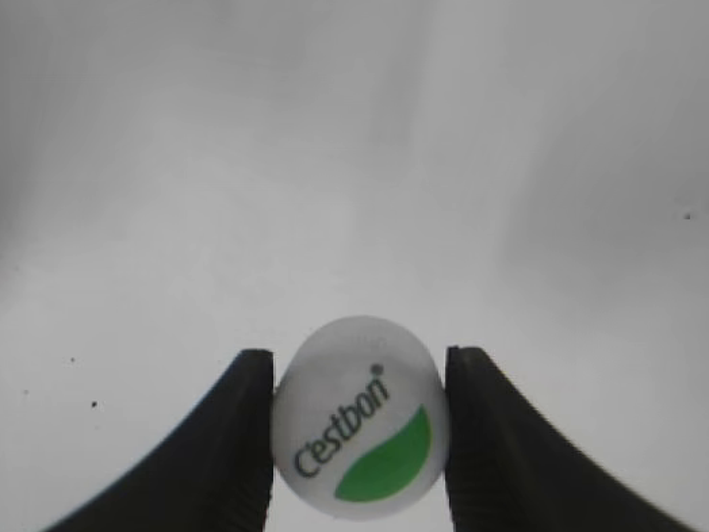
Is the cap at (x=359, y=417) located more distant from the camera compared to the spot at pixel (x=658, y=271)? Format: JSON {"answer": false}
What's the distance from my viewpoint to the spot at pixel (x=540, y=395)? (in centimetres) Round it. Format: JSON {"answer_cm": 17}
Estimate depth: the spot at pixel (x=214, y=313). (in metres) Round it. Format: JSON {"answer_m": 0.18}
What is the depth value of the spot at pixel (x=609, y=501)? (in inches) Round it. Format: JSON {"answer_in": 3}
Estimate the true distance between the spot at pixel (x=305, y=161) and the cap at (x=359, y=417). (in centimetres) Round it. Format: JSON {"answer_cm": 7}
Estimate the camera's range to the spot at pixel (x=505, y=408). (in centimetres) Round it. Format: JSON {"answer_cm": 9}
